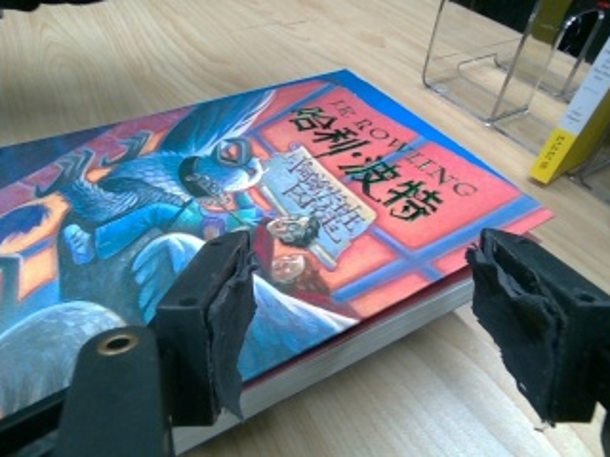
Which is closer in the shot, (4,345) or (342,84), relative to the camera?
(4,345)

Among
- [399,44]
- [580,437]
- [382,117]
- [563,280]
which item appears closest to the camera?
[563,280]

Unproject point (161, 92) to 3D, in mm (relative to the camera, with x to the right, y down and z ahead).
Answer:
(-116, -111, 342)

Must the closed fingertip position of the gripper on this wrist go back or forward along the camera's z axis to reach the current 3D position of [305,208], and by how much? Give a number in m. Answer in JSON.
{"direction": "forward", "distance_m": 0.063}

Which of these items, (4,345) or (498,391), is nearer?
(4,345)

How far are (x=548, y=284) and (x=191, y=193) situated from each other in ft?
0.492

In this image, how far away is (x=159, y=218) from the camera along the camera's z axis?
17.6 centimetres

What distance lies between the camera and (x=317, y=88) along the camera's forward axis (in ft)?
0.837

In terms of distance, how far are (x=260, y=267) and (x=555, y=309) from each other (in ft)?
0.337

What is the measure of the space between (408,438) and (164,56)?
373mm

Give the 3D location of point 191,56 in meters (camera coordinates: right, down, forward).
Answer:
(-0.105, -0.161, 0.391)

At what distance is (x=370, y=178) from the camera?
0.186m

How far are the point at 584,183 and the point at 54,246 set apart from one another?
313 millimetres

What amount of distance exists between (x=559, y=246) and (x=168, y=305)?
24.0cm

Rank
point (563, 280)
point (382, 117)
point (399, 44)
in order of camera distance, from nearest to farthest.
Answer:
point (563, 280) < point (382, 117) < point (399, 44)

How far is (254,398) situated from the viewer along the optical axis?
130 millimetres

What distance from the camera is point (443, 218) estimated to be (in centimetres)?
16.0

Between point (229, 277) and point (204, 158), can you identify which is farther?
point (204, 158)

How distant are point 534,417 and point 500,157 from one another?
7.56 inches

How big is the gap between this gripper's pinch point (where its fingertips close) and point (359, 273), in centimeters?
3.4

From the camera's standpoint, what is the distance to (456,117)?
13.12 inches

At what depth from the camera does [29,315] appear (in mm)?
142

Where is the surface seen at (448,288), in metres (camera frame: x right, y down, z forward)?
(0.052, 0.022, 0.147)

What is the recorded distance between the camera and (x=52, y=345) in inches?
5.31

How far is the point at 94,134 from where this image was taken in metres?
0.216

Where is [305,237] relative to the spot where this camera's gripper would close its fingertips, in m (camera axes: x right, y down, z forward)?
(-0.015, -0.003, 0.050)

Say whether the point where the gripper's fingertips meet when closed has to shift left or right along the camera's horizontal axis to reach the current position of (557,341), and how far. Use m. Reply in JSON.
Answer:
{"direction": "right", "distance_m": 0.027}
